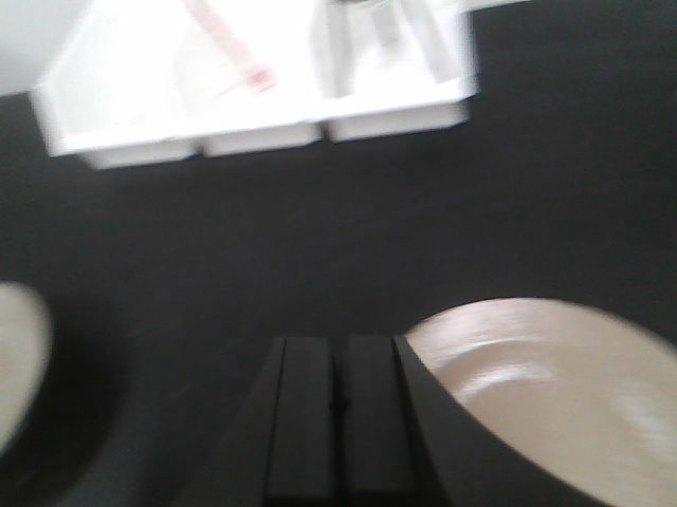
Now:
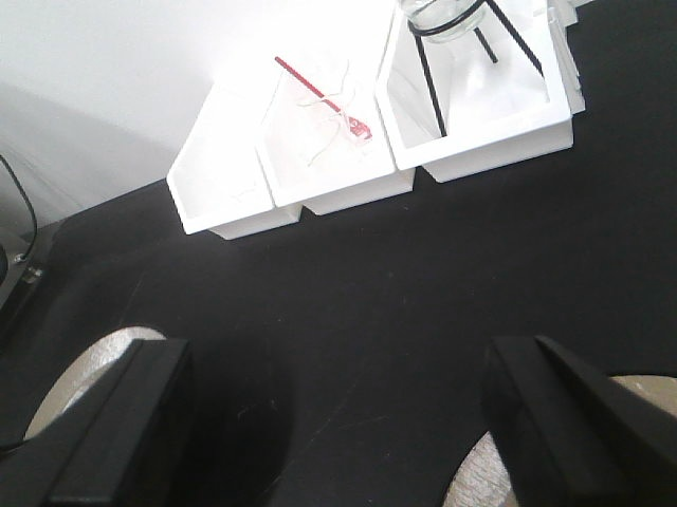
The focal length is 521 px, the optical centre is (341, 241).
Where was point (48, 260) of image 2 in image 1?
out of view
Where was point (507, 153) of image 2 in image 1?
[402, 123]
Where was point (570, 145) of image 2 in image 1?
[457, 124]
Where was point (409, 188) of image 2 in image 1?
[306, 143]
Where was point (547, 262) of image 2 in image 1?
[428, 219]
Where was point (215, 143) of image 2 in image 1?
[98, 61]
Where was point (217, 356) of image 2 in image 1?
[86, 284]
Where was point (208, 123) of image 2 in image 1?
[93, 38]
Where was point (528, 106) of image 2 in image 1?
[421, 86]
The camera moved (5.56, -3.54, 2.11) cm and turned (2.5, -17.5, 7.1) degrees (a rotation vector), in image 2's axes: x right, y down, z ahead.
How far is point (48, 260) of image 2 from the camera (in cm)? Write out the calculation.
In image 1: out of view, so can't triangulate
Depth by eye ≈ 107.8 cm
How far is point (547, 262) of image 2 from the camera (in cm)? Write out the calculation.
In image 1: (428, 219)
Lens distortion: small
With the camera's turn undone = (428, 219) rotated by (-2.5, 17.5, -7.1) degrees = (603, 218)
Shift in x = 603 - 547 = 56 px
Pixels from centre = 603 - 341 = 262 px
Depth = (focal length × move right - pixels from centre × move ahead) / shift = (521 × 5.56 - 262 × 2.11) / 56 = (2896.76 - 552.82) / 56 = 2343.94 / 56 = 41.9 cm
